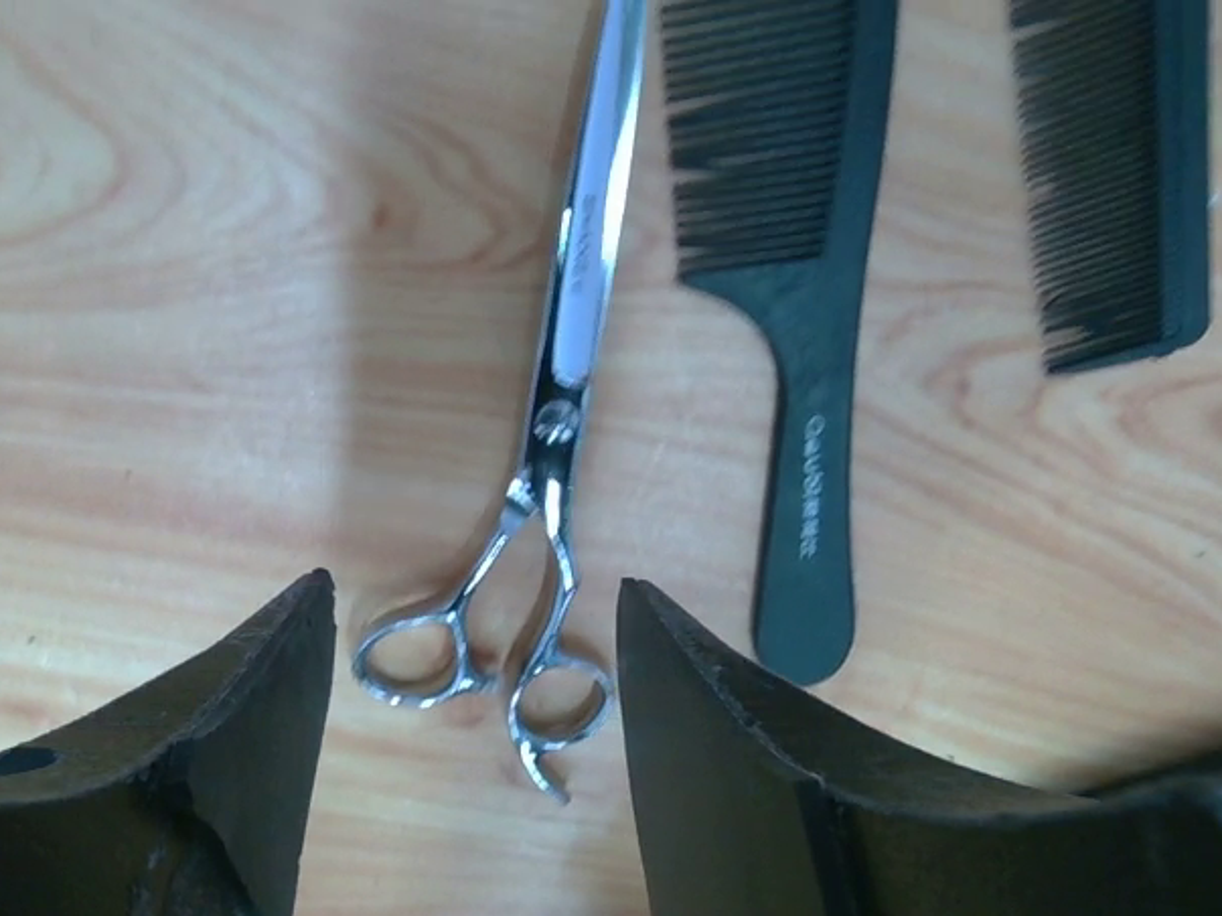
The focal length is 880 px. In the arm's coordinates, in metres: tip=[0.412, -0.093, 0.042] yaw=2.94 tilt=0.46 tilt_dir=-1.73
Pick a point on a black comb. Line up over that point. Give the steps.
Black comb: pixel (1109, 59)
Where the gripper would land: (478, 520)
Gap right in the image: about 0.098 m
Gap up in the image: about 0.085 m
Image right, in the arm's axes = (cos(yaw), sin(yaw)) = (cos(2.94), sin(2.94)) = (-0.980, 0.200)
Image up, in the arm's axes = (-sin(yaw), cos(yaw)) = (-0.200, -0.980)
Move = gap right * image right + gap up * image up = 0.098 * (-0.980, 0.200) + 0.085 * (-0.200, -0.980) = (-0.113, -0.064) m
Target = tip + move = (0.412, -0.093) + (-0.113, -0.064) = (0.299, -0.157) m
Distance to move = sqrt((-0.113)^2 + (-0.064)^2) = 0.130 m
Lined up already (within 0.02 m)? 0.130 >= 0.02, so no
